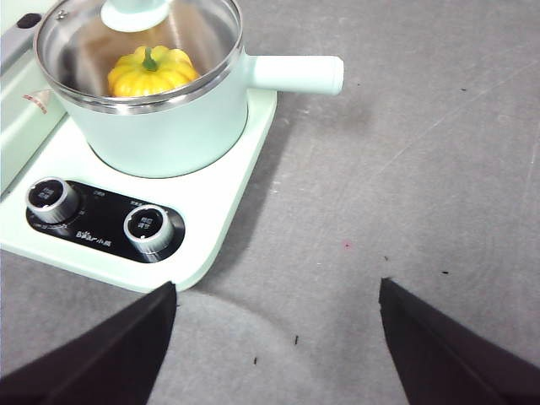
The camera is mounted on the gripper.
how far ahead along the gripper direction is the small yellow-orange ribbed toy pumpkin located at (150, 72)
Around 9 inches.

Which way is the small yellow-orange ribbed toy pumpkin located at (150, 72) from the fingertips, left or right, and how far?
Left: 4 inches.

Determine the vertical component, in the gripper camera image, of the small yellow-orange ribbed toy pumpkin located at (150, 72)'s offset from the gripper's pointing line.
Up: 2 inches.

